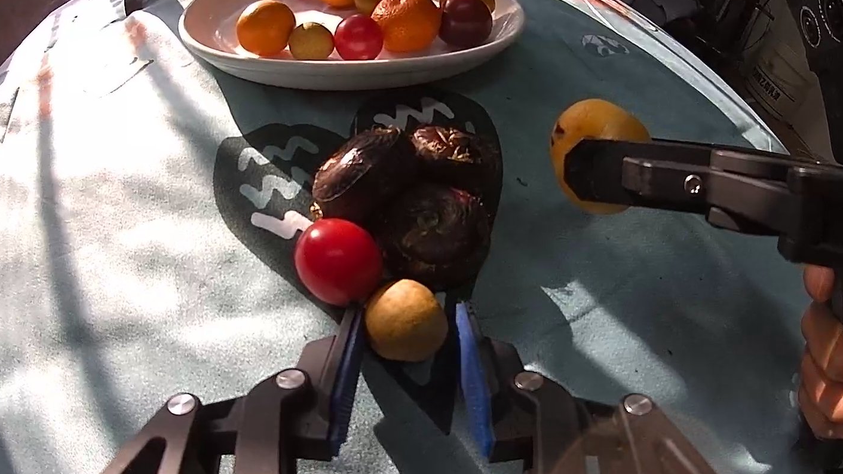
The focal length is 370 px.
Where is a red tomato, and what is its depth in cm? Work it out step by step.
Position in the image: (336, 257)
Edge pixels: (310, 226), (366, 296)
Size in pixels = √((366 - 310)² + (296 - 226)²) = 90 px
Real size ≈ 3.0 cm
Distance = focal length × real size / size in pixels = 370 × 3.0 / 90 = 12.3 cm
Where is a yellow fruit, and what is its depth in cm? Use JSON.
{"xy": [406, 324], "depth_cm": 10.8}
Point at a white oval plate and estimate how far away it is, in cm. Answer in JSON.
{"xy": [207, 25], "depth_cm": 21.5}
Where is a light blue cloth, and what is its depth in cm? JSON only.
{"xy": [101, 273], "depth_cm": 12.0}
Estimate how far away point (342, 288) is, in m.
0.116
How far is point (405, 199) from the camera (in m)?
0.137
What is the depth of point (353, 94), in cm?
19.8
